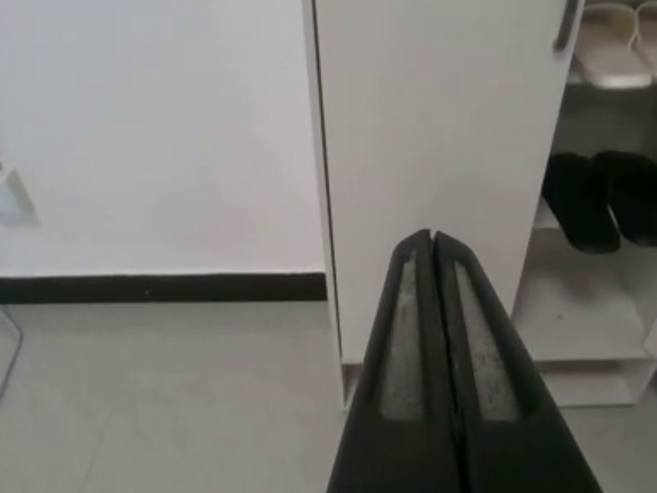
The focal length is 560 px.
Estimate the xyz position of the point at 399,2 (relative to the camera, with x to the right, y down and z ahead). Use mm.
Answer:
(55, -188, 438)

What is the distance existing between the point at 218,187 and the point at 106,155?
159mm

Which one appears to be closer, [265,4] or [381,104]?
[381,104]

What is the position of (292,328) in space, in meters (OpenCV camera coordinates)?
(-0.061, 0.142, 0.957)

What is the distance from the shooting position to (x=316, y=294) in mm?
986

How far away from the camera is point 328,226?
577mm

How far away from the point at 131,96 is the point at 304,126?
0.230 m

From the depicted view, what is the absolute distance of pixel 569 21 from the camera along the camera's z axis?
439 millimetres

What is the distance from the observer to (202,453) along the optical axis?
2.610 ft

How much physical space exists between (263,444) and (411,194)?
1.481 feet

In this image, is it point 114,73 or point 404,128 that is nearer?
point 404,128

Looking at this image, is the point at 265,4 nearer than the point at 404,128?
No

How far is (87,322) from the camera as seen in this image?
3.286 ft

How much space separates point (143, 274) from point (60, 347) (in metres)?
0.178

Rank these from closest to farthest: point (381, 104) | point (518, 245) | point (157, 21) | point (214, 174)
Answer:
point (381, 104) < point (518, 245) < point (157, 21) < point (214, 174)

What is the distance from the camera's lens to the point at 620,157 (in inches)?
27.32

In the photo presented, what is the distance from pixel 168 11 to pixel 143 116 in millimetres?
152

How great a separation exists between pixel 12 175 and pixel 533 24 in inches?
29.62

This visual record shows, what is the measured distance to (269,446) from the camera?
2.616ft

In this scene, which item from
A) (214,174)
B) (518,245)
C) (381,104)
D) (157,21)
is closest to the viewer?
(381,104)

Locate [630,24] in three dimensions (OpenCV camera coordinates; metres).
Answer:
(0.308, -0.226, 0.552)

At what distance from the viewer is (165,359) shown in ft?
3.049

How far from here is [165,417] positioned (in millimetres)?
845
